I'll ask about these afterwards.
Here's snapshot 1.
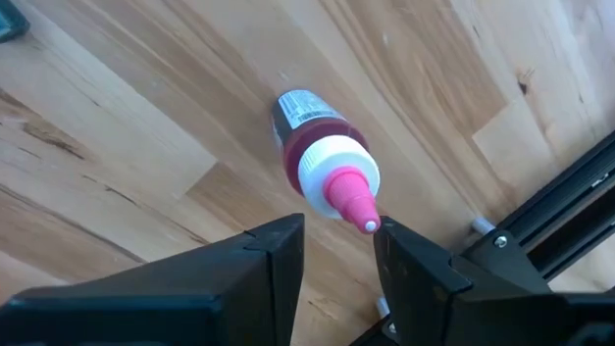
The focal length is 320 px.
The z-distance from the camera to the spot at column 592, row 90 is 22.4 cm.
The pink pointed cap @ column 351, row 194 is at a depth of 9.6 cm.
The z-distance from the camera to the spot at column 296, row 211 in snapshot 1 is 21.8 cm.
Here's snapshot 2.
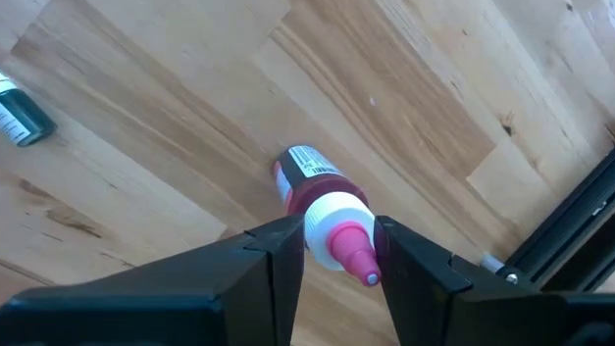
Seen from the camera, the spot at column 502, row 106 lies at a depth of 22.0 cm.
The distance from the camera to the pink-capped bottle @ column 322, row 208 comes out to 11.4 cm.
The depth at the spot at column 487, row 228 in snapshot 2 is 24.7 cm.
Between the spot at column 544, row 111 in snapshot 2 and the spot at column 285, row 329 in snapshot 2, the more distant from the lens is the spot at column 544, row 111 in snapshot 2.
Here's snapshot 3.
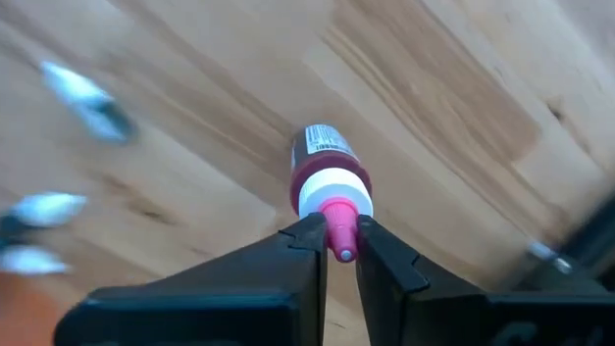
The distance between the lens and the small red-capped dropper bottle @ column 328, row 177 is 11.4 cm.
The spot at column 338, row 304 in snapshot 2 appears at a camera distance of 23.8 cm.
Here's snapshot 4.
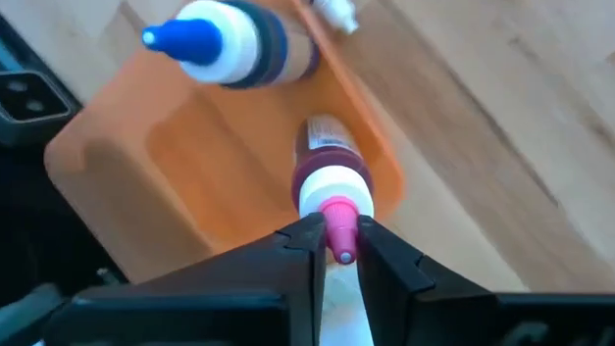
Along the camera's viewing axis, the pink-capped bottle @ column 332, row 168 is 12.1 cm out.
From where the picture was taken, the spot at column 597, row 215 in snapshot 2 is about 24.2 cm away.
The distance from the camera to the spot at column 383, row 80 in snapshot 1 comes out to 19.3 cm.
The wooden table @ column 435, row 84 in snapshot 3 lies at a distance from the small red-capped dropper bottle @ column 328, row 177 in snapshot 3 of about 13.3 cm.
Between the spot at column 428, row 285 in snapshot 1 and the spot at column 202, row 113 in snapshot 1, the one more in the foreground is the spot at column 428, row 285 in snapshot 1.
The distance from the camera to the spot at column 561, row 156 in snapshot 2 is 24.2 cm.
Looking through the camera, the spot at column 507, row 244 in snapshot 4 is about 19.1 cm away.
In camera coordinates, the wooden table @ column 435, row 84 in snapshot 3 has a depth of 20.6 cm.
